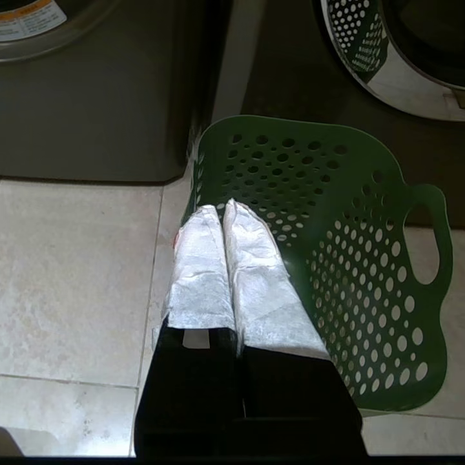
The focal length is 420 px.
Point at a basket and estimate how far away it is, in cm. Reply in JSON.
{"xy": [353, 258], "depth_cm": 63.5}
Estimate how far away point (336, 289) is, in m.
0.68
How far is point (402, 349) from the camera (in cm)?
51.2
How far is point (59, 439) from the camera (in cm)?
60.8
